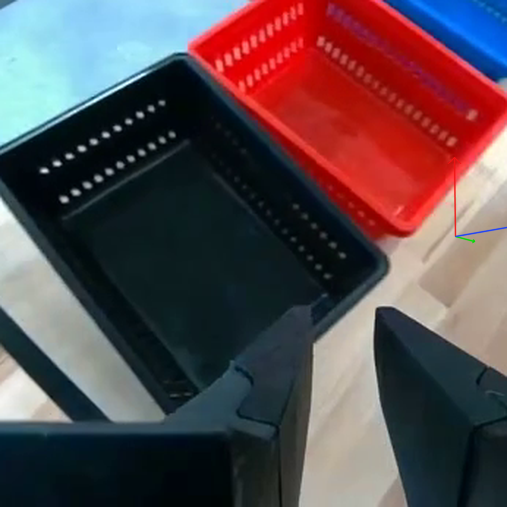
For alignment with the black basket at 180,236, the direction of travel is left.
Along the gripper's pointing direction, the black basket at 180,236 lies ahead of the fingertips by 15 centimetres.
